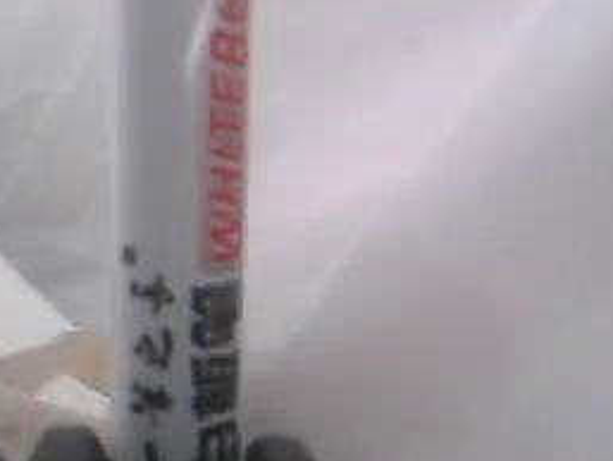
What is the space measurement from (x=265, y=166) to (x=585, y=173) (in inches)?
7.24

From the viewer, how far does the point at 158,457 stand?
104mm

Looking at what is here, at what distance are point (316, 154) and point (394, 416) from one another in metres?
0.16

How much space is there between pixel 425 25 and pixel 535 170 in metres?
0.10

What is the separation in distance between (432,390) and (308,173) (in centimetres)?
14.3

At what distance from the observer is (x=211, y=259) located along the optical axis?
4.05 inches

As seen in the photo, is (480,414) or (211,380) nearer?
(211,380)

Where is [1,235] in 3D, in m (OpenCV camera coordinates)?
(-0.212, 0.003, 0.802)

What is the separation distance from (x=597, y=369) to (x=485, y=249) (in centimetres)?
8.4

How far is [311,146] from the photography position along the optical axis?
68.4 cm

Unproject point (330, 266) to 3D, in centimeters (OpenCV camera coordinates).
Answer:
(1.4, 2.1, 69.6)

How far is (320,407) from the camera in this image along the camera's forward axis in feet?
2.36

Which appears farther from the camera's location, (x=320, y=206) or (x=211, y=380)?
(x=320, y=206)

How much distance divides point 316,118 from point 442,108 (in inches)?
2.97

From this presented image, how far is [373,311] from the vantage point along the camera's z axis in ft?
2.26

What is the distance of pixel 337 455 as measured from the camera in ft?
2.37

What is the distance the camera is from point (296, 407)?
725mm

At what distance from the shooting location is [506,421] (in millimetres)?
670

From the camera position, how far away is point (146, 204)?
0.10 m

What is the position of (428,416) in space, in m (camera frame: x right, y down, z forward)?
(0.069, 0.107, 0.690)
